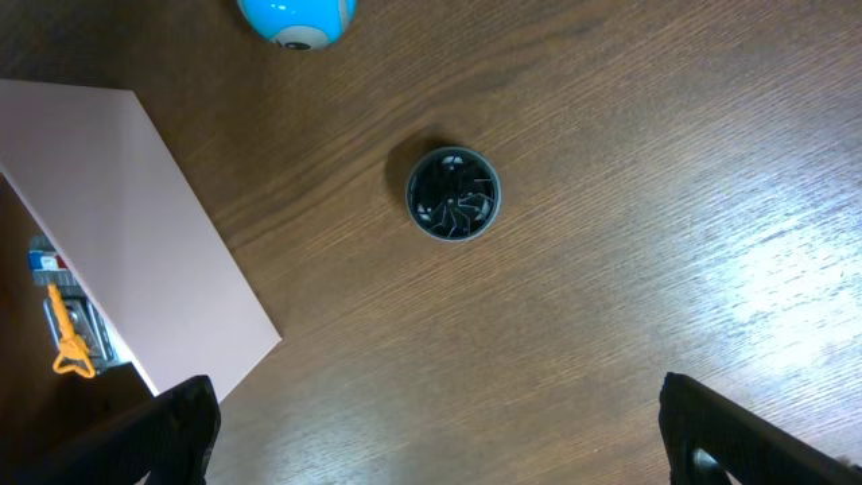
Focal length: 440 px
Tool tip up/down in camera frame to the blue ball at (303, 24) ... up
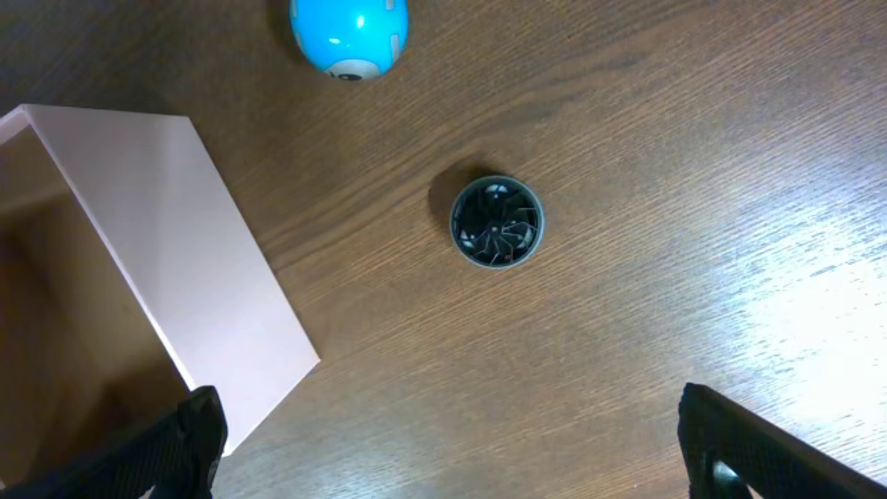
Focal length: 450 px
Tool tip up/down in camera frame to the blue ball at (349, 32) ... up
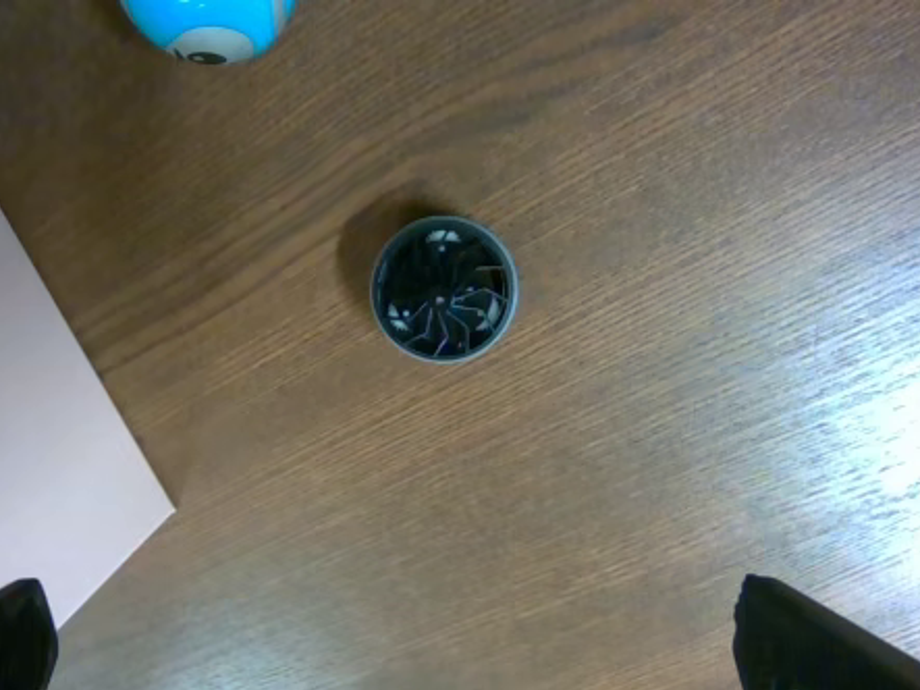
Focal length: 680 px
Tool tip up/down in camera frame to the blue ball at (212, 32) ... up
